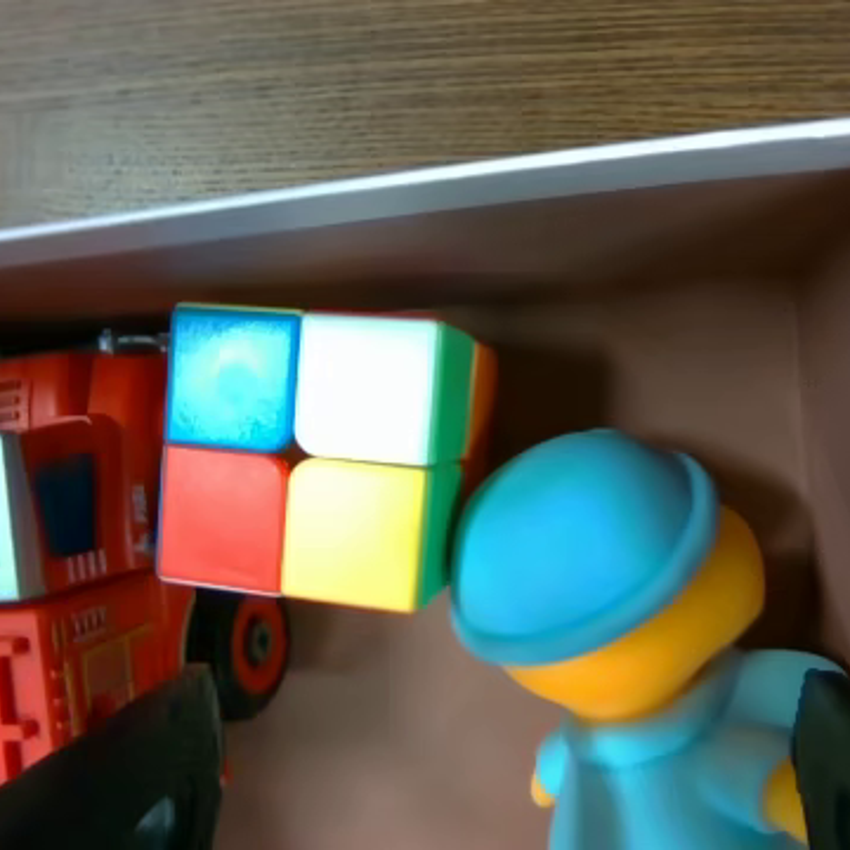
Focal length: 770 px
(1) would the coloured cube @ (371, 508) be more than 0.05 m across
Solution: Nope
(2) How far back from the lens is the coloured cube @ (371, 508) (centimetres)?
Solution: 12.7 cm
